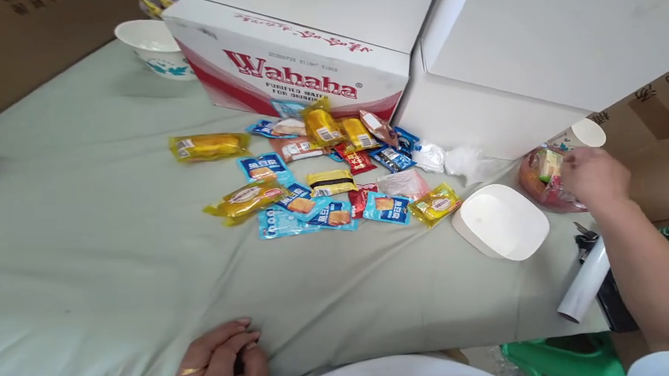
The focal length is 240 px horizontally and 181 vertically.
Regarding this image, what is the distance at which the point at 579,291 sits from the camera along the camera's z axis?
0.334 m

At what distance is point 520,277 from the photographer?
371 millimetres

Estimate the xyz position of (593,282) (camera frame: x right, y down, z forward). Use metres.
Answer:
(0.469, 0.235, 0.332)

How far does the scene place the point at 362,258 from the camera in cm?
38.7

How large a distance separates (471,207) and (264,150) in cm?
43.0

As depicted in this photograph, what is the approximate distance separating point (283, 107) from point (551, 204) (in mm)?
620

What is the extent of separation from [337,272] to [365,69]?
1.372ft

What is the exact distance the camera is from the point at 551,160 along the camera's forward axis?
44.0cm

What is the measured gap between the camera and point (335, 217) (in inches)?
16.77

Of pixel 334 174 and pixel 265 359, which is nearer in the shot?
pixel 265 359

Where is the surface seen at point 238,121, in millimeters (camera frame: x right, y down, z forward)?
(-173, -168, 533)

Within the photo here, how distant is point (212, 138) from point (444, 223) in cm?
43.7

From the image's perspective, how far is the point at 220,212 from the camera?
16.11 inches

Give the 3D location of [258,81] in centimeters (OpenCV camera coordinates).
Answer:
(-11.8, -23.5, 45.6)

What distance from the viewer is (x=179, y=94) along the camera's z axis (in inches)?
22.21

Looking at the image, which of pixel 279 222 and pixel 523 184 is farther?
pixel 523 184

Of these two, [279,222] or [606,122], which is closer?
[279,222]

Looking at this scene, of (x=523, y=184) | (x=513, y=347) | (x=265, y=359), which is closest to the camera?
(x=265, y=359)

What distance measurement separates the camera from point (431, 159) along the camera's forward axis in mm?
483

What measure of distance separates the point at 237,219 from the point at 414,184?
292 millimetres

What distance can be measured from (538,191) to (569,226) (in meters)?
0.139

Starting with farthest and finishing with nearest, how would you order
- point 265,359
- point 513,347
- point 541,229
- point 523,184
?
point 513,347 → point 523,184 → point 541,229 → point 265,359

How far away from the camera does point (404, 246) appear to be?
0.397 metres
